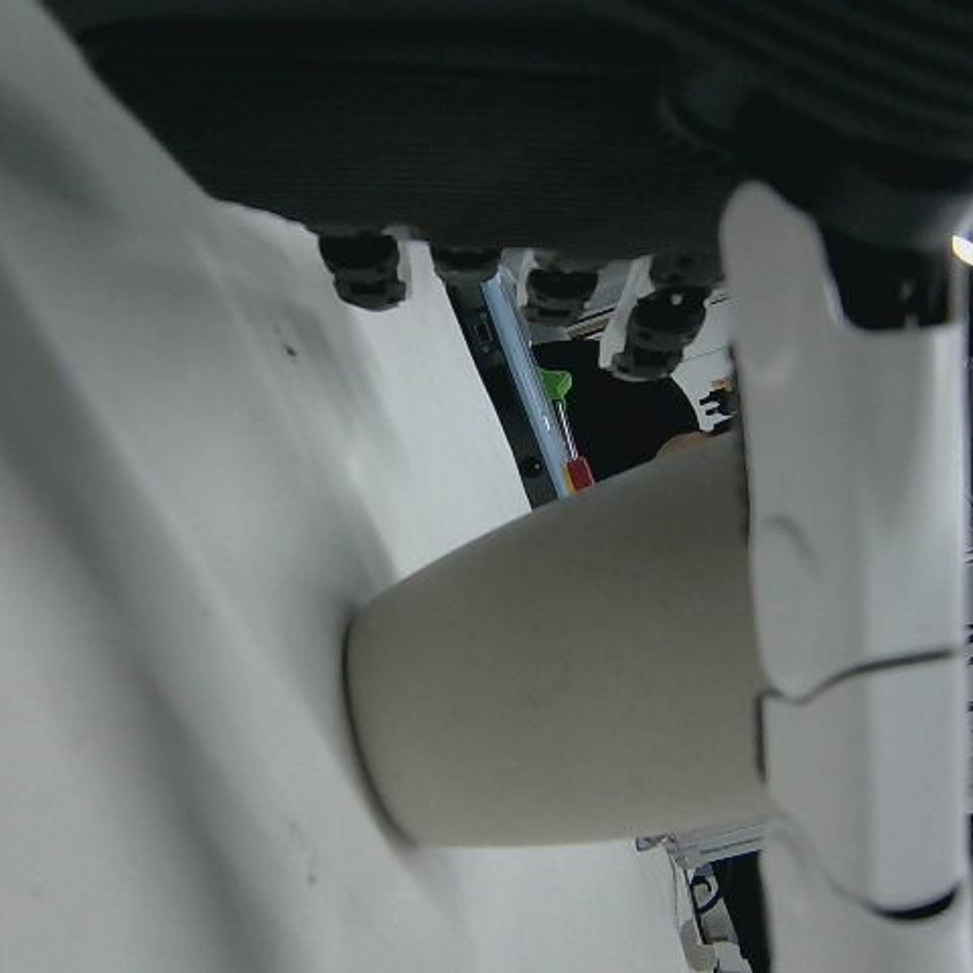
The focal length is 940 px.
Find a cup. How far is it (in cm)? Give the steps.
Position in the image: (564, 680)
Endpoints: (537, 511), (572, 844)
Apparent size = sqrt((572 - 537)^2 + (844 - 511)^2) = 335 px
Real size: about 6.4 cm
Distance from the camera = focal length * real size / apparent size = 940 * 6.4 / 335 = 18.0 cm
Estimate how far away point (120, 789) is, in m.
0.110
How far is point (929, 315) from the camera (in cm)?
7.7
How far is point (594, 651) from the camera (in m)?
0.164
